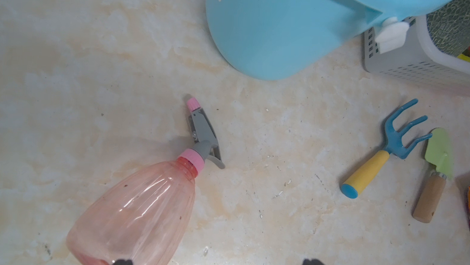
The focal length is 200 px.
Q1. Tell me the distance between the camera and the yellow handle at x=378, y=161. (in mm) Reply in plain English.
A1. Looking through the camera, the yellow handle at x=378, y=161 is about 316 millimeters away.

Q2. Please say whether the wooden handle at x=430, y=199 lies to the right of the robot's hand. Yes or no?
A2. yes

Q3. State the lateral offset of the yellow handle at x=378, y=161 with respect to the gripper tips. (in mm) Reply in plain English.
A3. To be in line with the yellow handle at x=378, y=161, the fingertips should slide 264 millimeters right.

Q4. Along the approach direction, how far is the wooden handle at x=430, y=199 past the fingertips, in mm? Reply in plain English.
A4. Looking down the gripper's axis, the fingertips are behind the wooden handle at x=430, y=199 by 200 millimeters.

